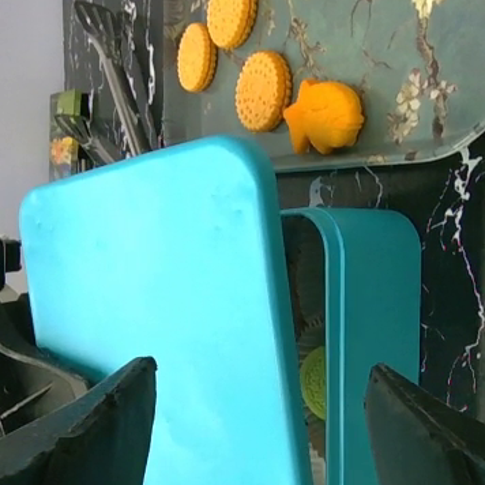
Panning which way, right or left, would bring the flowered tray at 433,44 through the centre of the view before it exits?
right
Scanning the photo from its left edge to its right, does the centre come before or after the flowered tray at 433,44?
before
